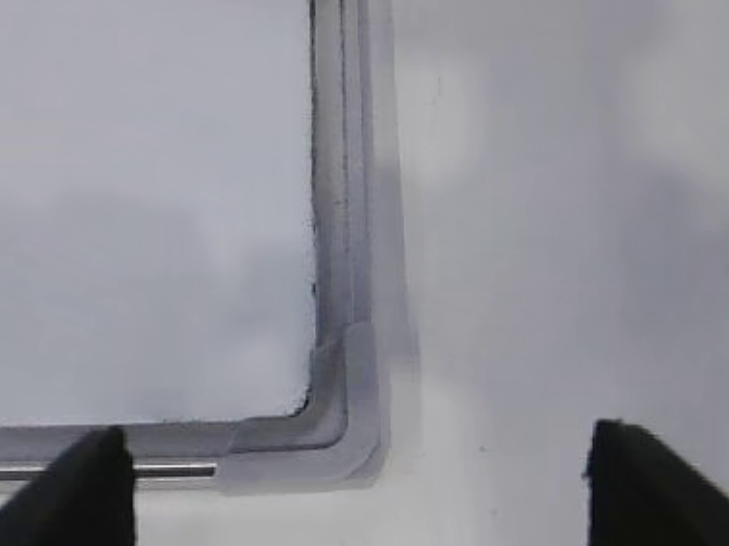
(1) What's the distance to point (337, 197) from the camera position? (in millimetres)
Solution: 313
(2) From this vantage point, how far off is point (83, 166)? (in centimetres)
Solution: 31.5
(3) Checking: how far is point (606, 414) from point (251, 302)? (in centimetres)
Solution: 11.7
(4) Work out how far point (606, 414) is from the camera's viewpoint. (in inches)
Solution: 11.6
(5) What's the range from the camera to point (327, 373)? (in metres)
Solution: 0.283
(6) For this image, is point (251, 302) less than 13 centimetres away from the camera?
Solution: No.
